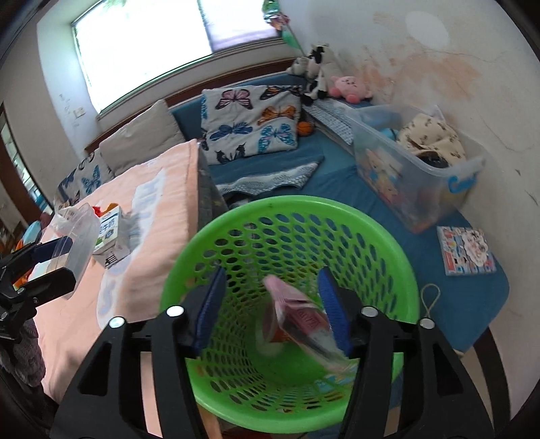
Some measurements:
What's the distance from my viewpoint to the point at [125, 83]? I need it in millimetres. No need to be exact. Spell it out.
one thousand three hundred seventy-eight millimetres
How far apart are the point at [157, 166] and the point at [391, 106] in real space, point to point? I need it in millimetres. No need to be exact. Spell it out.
eight hundred sixty millimetres
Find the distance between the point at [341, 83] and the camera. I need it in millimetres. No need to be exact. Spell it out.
eight hundred forty-six millimetres
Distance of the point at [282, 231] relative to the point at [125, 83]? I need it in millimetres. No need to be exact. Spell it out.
two thousand two hundred ninety-six millimetres
